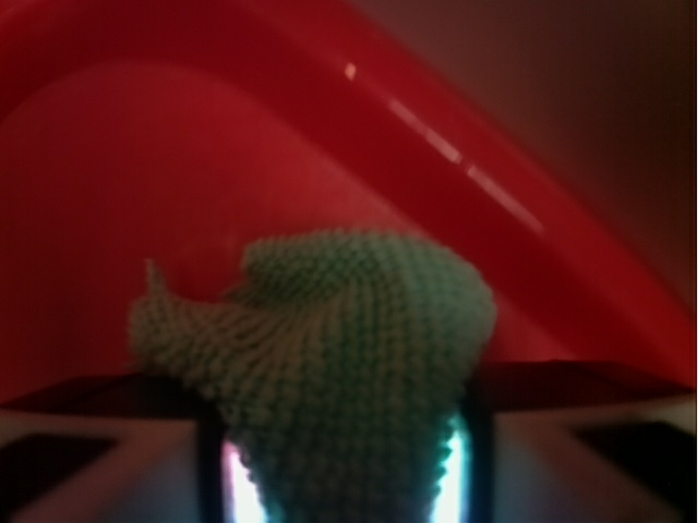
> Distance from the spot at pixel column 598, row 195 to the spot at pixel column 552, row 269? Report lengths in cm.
2.2
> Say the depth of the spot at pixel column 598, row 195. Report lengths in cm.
8.4
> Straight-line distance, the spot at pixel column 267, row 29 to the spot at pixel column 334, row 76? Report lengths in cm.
1.7
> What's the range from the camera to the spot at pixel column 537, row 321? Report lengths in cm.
8.9
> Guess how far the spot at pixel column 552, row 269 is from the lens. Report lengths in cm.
8.3
